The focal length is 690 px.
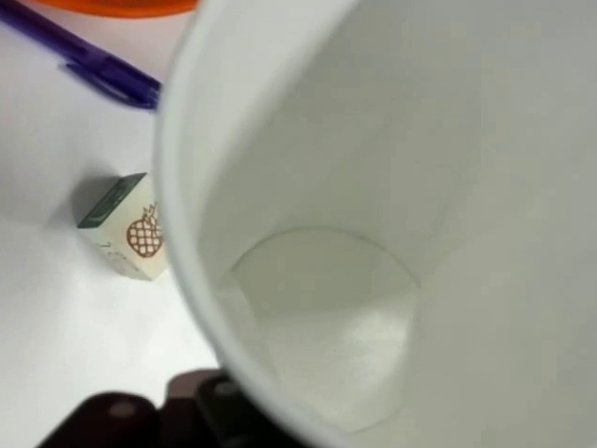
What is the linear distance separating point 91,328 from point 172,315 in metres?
0.035

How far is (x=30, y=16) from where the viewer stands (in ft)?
0.828

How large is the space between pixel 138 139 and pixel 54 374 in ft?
0.333

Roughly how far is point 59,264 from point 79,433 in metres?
0.176

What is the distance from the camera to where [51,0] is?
0.210 m

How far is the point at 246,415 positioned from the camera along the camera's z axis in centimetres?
10.6

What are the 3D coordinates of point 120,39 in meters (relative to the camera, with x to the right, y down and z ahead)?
(-0.073, -0.076, 0.281)

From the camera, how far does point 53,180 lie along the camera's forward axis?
0.860 feet

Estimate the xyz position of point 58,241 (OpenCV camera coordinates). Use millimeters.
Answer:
(-94, 7, 263)

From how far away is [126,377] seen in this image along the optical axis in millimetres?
278

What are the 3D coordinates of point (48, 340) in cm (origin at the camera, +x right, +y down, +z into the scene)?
(-9.8, 4.6, 26.1)

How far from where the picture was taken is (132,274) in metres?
0.272

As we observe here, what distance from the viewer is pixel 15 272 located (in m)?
0.254

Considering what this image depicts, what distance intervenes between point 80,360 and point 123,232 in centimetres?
6.0

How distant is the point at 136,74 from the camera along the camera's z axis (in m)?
0.275

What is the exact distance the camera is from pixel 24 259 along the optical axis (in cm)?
25.6

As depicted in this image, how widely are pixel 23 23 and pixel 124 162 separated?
0.212 feet
